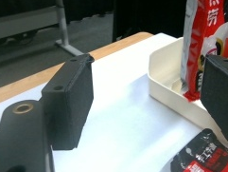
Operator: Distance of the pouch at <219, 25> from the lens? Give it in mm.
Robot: approximately 212 millimetres
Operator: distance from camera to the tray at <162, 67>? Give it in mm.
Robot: approximately 429 millimetres
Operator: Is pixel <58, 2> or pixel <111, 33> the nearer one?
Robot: pixel <58, 2>
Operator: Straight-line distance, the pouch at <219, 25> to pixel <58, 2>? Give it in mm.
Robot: approximately 1750 millimetres
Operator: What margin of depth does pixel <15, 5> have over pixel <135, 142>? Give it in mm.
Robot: approximately 1637 millimetres
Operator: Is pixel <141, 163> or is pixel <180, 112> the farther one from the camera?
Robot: pixel <180, 112>
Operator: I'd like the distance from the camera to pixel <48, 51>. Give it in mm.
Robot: approximately 1979 millimetres
